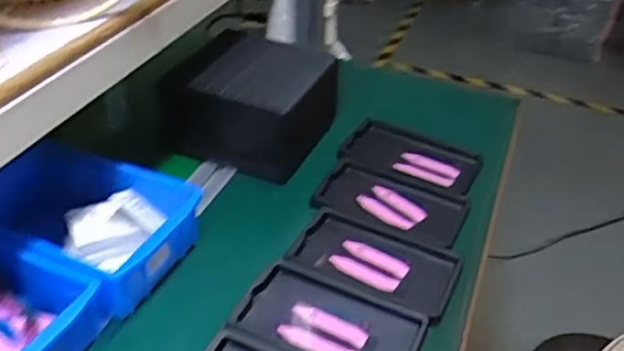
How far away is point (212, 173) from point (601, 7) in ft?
7.108

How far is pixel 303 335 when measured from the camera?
1.854 ft

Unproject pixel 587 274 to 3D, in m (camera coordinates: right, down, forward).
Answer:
(0.548, 0.196, 1.254)

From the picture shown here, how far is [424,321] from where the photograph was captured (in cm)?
57.1

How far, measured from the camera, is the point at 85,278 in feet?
1.735

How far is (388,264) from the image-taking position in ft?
2.099

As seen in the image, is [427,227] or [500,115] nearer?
[427,227]

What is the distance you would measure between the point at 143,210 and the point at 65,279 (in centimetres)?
11.7

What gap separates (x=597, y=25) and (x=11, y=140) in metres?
2.315

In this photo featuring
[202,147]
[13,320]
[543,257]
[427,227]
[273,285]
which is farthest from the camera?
[543,257]

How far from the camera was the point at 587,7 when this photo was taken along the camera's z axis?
95.29 inches

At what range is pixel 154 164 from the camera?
0.811m

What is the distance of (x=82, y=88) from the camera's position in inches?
27.47

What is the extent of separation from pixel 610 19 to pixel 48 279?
7.702ft

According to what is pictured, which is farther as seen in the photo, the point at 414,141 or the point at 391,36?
the point at 391,36

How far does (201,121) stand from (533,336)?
3.111 ft

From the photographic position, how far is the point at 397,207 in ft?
2.346

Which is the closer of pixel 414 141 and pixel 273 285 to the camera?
pixel 273 285

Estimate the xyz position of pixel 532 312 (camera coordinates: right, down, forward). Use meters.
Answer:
(0.451, 0.279, 1.297)

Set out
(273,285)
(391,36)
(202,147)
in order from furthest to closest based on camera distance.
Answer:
(391,36), (202,147), (273,285)

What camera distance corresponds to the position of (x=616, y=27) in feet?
7.535

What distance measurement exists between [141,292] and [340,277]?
18.6cm

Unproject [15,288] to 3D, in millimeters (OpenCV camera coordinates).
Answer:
(-254, 96, 555)
